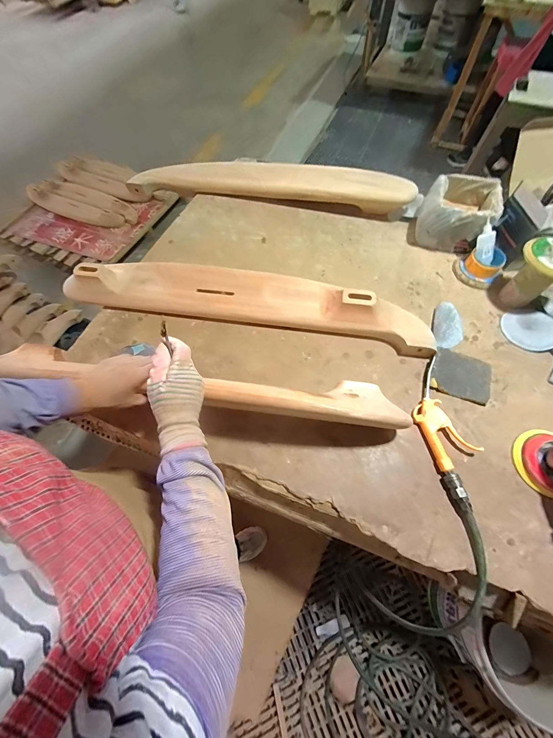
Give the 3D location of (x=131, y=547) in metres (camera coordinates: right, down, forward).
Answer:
(-0.123, 0.151, 0.238)

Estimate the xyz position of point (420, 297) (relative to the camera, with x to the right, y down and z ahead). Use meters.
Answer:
(0.352, -0.174, 0.683)

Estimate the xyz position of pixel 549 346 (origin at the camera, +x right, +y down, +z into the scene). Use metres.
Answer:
(0.586, -0.048, 0.601)

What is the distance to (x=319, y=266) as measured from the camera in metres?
0.744

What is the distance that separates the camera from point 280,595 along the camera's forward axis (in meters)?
1.086

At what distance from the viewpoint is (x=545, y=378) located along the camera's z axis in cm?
58.2

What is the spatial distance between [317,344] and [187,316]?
32.0 centimetres

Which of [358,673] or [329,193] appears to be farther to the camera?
[358,673]

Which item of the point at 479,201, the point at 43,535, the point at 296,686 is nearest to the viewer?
the point at 43,535

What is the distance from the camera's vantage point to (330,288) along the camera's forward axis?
2.144 feet

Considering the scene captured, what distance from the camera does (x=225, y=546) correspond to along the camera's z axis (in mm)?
295

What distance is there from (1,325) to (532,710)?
2432mm

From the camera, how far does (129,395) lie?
438 mm

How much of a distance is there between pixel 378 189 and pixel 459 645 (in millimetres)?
1415

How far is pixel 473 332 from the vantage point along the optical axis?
63.7 centimetres

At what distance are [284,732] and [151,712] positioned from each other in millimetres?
1281

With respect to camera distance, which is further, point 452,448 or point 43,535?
point 452,448

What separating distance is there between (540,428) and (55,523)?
73.8 centimetres

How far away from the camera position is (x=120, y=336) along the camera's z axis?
0.662 m

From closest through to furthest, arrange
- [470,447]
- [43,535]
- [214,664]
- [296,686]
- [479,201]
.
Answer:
[43,535] < [214,664] < [470,447] < [479,201] < [296,686]

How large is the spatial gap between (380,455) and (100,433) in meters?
0.609

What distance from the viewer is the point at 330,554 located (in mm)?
1123

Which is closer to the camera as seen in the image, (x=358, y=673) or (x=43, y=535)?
(x=43, y=535)
